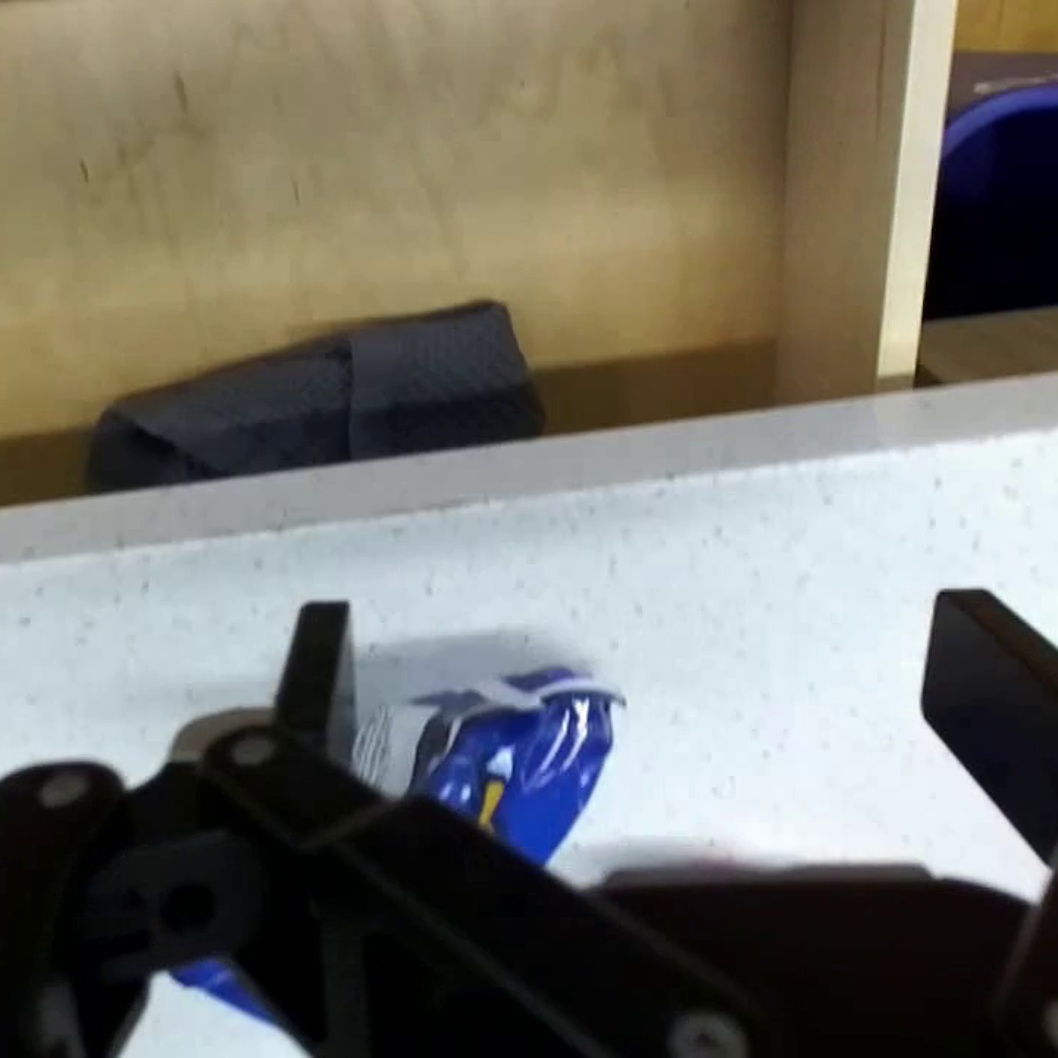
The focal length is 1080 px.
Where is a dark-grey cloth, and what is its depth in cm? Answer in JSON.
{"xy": [401, 387], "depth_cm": 38.9}
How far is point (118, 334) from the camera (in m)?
0.413
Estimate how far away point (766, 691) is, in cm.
32.0
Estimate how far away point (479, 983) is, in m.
0.080
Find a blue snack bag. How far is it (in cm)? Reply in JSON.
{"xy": [498, 747], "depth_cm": 29.6}
